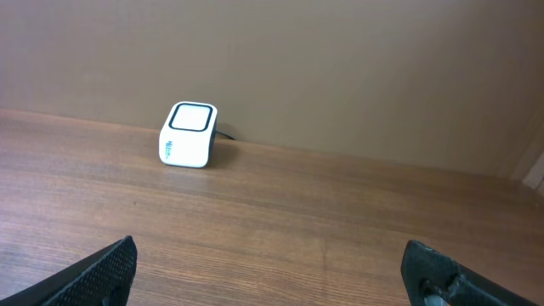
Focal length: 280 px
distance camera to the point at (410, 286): 8.9 centimetres
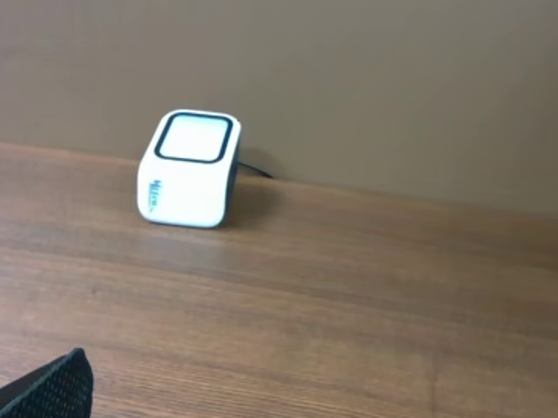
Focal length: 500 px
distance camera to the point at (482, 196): 60.2 centimetres
